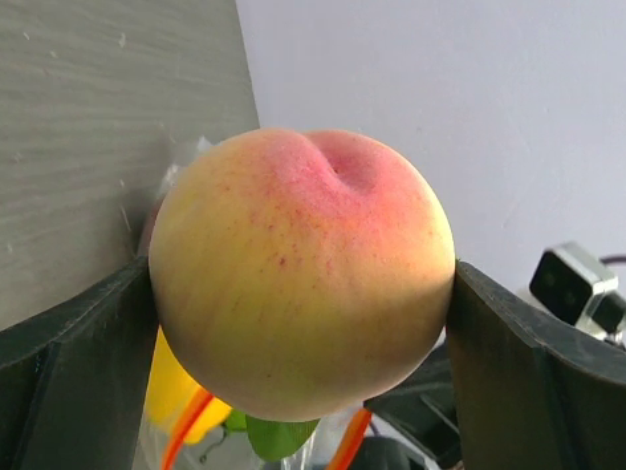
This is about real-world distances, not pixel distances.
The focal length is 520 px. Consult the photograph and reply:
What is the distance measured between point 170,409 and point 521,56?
63.1 centimetres

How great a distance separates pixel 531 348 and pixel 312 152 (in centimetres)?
6.2

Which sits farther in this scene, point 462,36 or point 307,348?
point 462,36

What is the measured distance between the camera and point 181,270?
0.362ft

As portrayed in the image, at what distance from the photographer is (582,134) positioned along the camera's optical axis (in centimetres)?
70.0

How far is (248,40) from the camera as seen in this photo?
743 mm

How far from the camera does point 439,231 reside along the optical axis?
12.3 cm

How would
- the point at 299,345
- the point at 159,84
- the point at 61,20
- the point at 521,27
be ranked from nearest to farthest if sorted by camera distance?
the point at 299,345 < the point at 61,20 < the point at 159,84 < the point at 521,27

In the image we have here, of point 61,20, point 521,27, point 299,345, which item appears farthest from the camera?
point 521,27

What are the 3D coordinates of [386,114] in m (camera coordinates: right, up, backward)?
(0.105, 0.171, -0.736)

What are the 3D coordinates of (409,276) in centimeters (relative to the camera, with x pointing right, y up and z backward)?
(2.1, -0.9, -11.3)

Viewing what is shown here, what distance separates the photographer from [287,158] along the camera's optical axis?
117 millimetres

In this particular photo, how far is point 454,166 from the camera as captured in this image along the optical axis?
73.6 cm

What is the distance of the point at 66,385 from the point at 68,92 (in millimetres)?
265

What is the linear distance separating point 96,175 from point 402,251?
0.870 ft

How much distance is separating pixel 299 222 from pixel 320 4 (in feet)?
2.268

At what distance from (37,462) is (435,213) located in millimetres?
93

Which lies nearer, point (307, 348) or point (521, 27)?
point (307, 348)

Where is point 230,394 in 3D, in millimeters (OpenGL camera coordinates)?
(-18, -35, -117)

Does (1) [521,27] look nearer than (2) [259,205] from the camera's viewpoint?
No

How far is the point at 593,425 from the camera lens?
2.81 inches

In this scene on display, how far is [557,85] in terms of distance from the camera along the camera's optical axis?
2.271 feet

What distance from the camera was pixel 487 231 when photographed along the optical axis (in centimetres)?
74.8
